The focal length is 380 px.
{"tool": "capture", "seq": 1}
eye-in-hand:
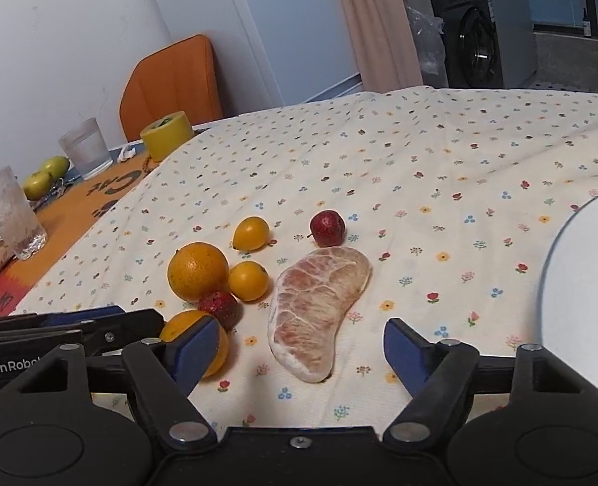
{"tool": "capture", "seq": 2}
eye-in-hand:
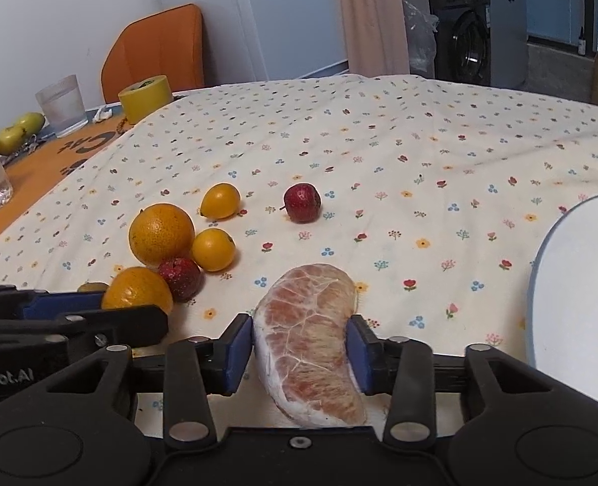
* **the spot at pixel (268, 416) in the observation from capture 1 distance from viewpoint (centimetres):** 17.2
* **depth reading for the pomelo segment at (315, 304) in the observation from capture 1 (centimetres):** 20.2
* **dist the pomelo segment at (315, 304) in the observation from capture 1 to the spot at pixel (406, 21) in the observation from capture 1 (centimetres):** 121.7
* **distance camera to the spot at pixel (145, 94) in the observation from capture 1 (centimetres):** 118.0
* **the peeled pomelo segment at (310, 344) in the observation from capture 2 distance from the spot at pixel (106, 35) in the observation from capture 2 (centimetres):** 138.8
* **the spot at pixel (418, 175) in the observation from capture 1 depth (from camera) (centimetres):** 28.2
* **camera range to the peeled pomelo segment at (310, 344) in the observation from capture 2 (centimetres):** 12.4
